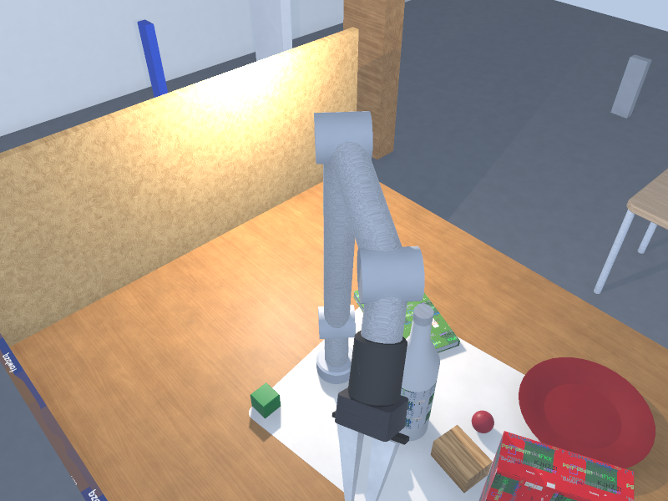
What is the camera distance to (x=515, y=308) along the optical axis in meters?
1.267

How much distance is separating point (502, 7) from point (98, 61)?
132.53 inches

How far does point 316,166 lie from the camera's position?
1582mm

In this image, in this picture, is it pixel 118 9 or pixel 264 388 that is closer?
pixel 264 388

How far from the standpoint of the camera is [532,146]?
3.274m

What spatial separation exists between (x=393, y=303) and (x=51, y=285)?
86.8 centimetres

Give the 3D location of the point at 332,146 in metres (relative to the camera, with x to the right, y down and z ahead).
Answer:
(-0.001, -0.118, 0.655)

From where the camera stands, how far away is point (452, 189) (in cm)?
296.0

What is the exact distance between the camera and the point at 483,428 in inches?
39.99

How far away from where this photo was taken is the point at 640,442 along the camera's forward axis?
3.304ft

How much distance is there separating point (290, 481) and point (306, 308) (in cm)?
39.6

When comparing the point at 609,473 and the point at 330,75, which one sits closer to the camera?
the point at 609,473

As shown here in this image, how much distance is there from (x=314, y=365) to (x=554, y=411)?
0.461 metres

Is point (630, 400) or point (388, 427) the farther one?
point (630, 400)

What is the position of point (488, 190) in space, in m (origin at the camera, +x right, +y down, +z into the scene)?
(0.795, -0.307, 2.954)

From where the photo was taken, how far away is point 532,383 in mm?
1100

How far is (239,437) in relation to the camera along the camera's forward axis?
3.391 ft
